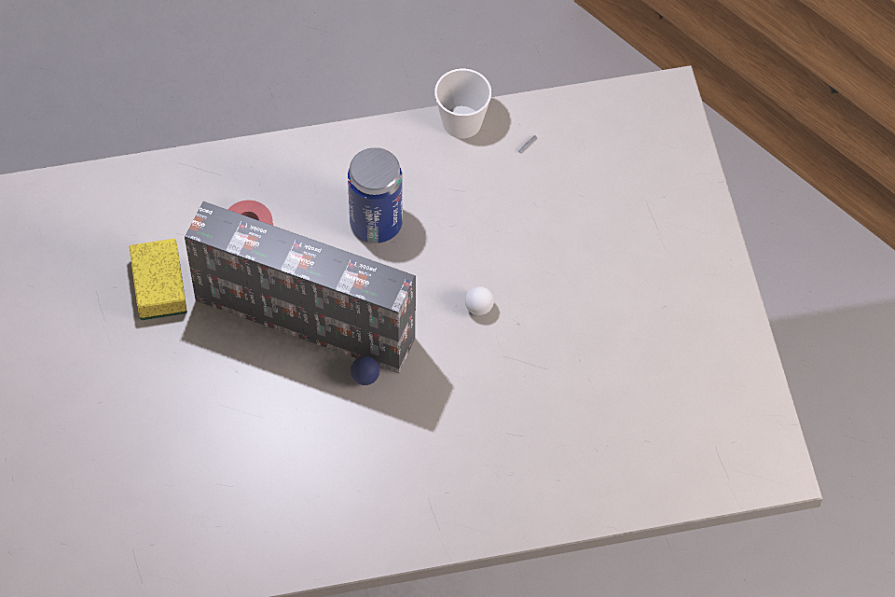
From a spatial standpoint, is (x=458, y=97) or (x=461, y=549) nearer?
(x=461, y=549)

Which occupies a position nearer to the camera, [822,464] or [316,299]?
[316,299]

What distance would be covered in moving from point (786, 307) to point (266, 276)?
145.2 centimetres

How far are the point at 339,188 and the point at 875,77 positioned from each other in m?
1.222

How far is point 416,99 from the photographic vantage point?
171.43 inches

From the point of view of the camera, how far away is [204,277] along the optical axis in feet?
9.998

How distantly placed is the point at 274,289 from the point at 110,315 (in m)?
0.261

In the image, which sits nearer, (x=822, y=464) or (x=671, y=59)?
(x=822, y=464)

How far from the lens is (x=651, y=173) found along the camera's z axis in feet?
10.602

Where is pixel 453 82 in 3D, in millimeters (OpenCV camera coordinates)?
(9, -309, 3235)

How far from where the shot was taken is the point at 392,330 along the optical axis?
2.967 m

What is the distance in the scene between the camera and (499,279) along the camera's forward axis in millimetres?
3144

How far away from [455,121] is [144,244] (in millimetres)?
472

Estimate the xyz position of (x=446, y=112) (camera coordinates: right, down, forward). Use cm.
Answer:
(-0.2, -26.3, 319.1)

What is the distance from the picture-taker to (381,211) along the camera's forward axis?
3.090m

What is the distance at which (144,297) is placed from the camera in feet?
10.098

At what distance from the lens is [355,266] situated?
2.950m
